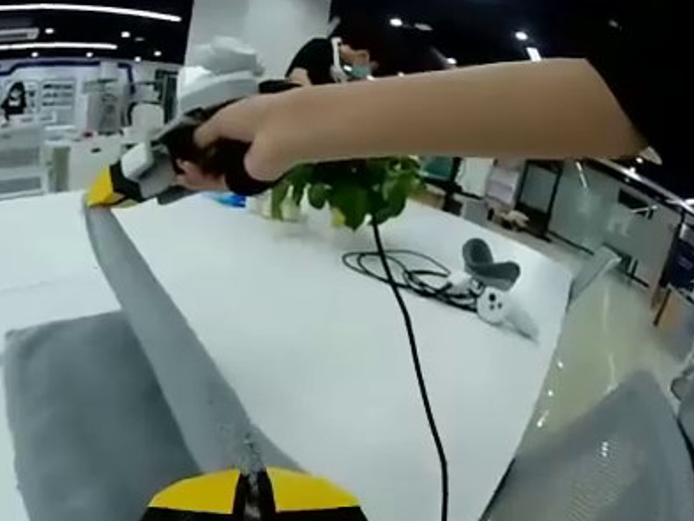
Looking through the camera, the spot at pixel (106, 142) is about 223.5cm away.
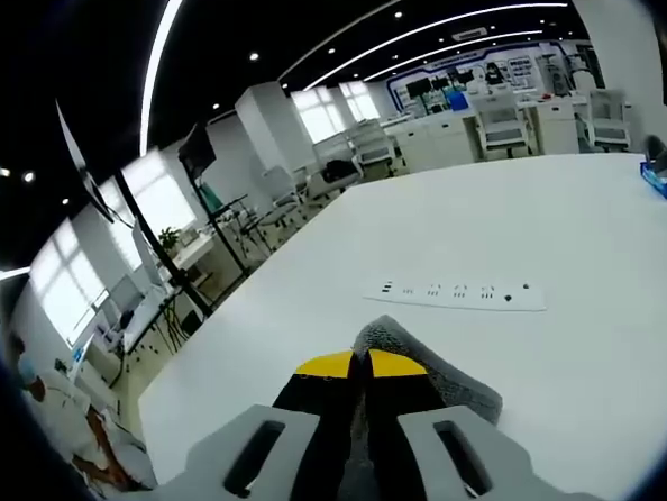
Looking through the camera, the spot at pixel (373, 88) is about 574.3cm away.
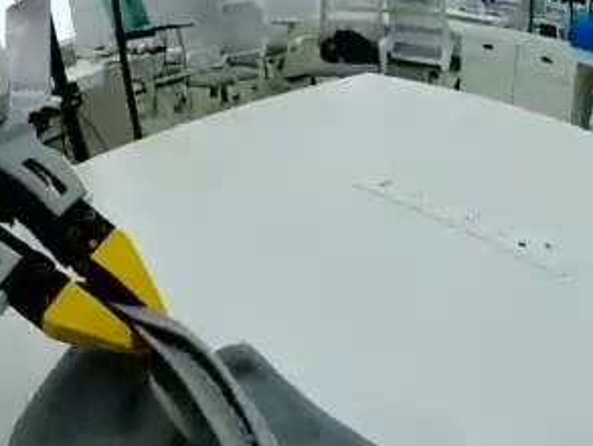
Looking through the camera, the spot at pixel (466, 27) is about 258.4cm away.
